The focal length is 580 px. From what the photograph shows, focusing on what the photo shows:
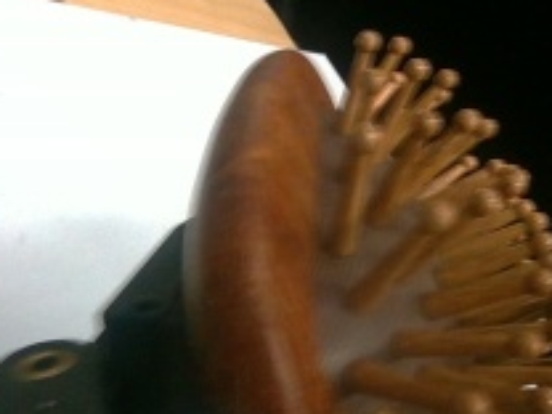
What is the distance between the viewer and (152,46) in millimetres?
381

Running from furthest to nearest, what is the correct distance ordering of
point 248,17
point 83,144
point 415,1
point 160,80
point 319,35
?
point 319,35 → point 415,1 → point 248,17 → point 160,80 → point 83,144

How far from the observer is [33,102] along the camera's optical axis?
0.297 metres

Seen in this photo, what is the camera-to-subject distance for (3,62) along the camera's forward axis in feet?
0.988

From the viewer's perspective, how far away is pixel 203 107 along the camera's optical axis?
0.374m

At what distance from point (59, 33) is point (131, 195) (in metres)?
0.108

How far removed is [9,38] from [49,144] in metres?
0.067

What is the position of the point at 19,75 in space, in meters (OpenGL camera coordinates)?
(-0.123, 0.063, -0.302)

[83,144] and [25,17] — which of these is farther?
[25,17]

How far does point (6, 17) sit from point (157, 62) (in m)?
0.084

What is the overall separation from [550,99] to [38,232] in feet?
3.314

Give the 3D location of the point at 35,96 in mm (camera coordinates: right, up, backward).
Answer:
(-115, 53, -300)

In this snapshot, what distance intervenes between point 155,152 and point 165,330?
0.261m

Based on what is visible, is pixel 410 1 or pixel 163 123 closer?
pixel 163 123

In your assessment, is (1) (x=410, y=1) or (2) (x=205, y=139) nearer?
(2) (x=205, y=139)

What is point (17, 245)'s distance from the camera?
0.248 meters

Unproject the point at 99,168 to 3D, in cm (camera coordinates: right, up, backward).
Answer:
(-8.4, 1.8, -29.6)

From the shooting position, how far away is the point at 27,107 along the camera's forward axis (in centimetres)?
29.3

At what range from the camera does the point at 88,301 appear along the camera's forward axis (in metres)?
0.250

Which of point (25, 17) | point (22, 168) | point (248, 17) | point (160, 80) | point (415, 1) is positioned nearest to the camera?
point (22, 168)

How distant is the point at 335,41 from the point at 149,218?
116.6 centimetres

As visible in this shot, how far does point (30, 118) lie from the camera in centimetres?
29.0

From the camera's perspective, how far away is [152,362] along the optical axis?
7.4cm
